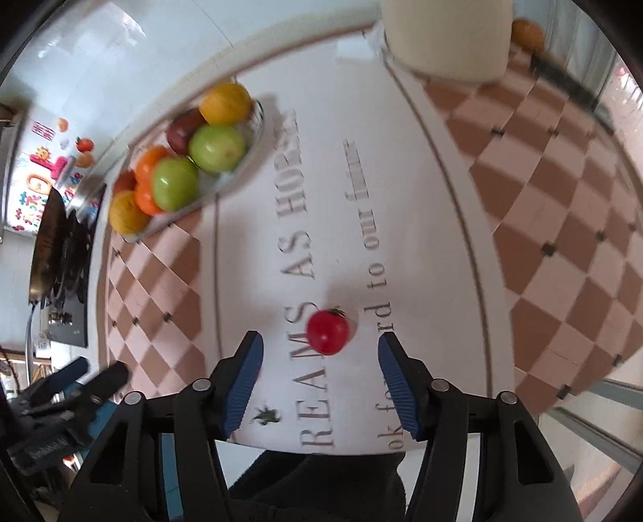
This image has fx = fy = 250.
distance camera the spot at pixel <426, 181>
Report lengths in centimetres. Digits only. 18
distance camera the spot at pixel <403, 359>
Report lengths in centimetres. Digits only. 9
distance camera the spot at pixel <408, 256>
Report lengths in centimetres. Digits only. 17
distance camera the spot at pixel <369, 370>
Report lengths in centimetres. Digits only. 17
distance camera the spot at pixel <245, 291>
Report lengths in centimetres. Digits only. 21
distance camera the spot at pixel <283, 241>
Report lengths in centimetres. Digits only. 21
